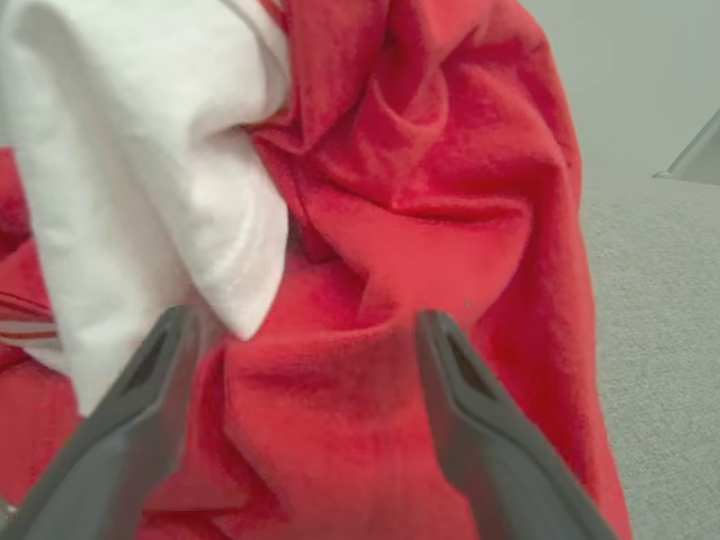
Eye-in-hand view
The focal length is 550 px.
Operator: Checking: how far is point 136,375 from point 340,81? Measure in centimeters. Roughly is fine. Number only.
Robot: 7
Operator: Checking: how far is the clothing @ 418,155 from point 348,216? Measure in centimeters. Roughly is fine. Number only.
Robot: 2
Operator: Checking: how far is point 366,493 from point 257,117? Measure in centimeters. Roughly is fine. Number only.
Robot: 8
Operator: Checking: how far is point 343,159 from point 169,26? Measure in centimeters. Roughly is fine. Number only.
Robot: 5
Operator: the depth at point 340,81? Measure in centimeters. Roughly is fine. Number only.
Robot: 12
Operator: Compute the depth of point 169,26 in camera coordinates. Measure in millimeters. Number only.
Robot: 90
